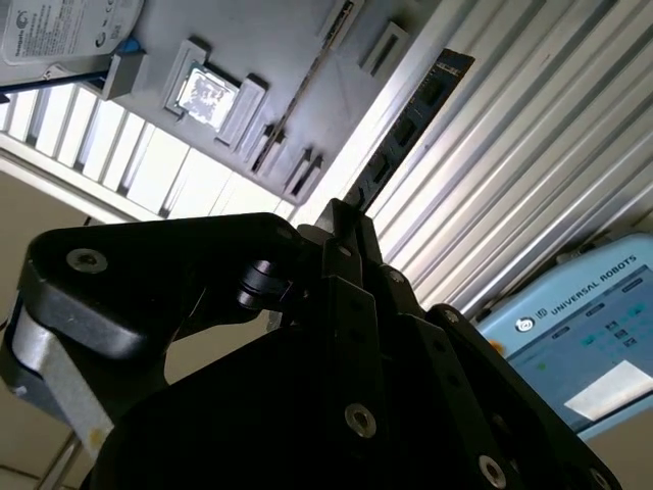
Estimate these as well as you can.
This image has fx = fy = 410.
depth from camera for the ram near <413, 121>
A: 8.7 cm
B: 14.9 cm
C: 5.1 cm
B
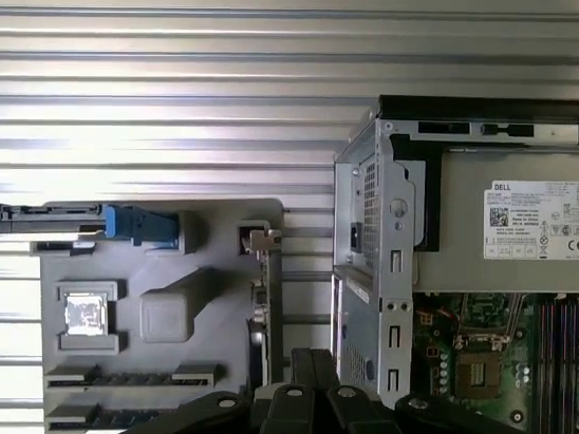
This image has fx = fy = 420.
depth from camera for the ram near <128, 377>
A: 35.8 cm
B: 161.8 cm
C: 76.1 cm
A
